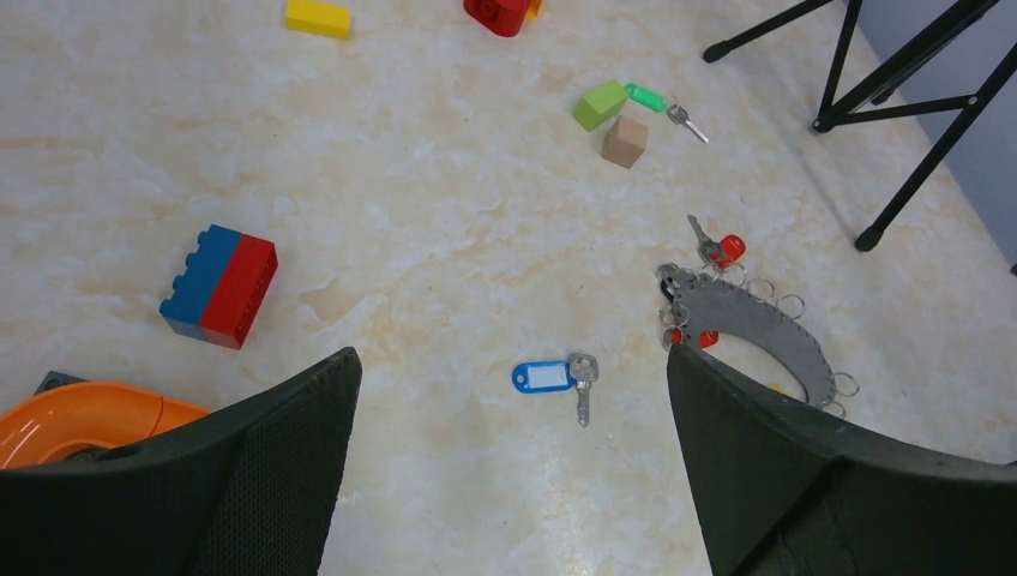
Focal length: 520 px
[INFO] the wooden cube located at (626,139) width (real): 36 millimetres
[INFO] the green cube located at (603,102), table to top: 26 millimetres
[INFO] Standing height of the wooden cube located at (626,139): 30 millimetres
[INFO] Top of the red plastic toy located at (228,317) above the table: 32 millimetres
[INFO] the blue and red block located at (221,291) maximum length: 66 millimetres
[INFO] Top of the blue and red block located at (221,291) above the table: 33 millimetres
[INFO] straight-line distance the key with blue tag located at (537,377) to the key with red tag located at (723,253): 225 millimetres
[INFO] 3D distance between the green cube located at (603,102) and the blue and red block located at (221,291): 353 millimetres
